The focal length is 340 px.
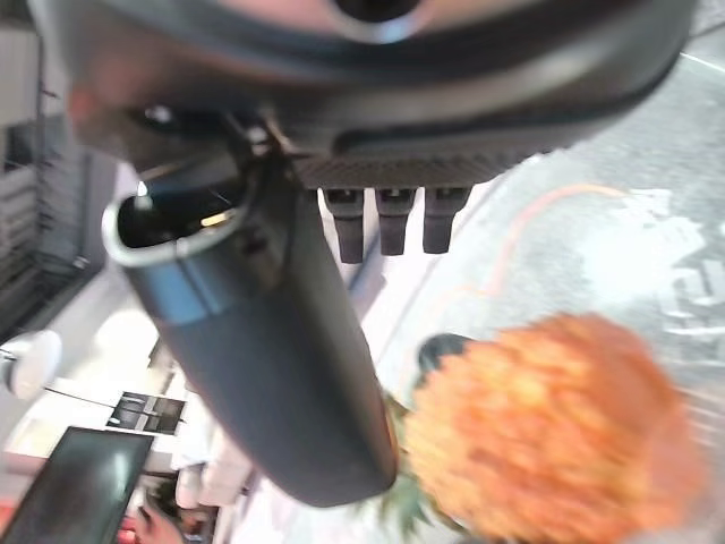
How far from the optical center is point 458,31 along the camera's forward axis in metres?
0.04

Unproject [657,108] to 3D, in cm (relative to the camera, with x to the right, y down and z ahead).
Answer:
(17.3, -10.1, 19.8)

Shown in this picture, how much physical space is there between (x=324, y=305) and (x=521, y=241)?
0.25m

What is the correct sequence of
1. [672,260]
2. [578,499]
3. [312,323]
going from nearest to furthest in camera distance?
[312,323]
[578,499]
[672,260]

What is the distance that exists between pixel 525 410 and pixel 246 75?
13.9cm

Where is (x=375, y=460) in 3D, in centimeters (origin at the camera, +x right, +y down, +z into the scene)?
(0.4, 4.5, 8.6)

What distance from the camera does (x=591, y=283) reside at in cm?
20.4

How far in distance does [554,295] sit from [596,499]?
144 mm

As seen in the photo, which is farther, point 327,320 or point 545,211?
point 545,211

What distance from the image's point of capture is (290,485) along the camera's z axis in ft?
0.26

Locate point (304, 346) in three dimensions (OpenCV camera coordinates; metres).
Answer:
(-0.011, 0.012, 0.064)

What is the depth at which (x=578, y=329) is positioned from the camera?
136 millimetres

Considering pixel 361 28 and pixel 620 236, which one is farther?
pixel 620 236

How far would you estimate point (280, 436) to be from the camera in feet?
0.23

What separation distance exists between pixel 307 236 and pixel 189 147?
0.074 feet

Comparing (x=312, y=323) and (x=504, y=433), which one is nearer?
(x=312, y=323)

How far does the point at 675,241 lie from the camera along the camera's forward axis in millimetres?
167

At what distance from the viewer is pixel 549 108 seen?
0.05 meters

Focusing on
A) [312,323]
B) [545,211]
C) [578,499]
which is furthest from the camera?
[545,211]

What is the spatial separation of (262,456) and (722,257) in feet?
0.65

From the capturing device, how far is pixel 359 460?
0.268 feet

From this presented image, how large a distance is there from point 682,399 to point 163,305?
183 millimetres

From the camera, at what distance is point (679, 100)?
0.19 m
